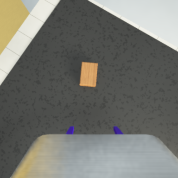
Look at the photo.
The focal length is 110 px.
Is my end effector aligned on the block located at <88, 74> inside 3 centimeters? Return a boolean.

False

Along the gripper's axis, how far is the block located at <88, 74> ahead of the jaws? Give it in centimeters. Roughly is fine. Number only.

9

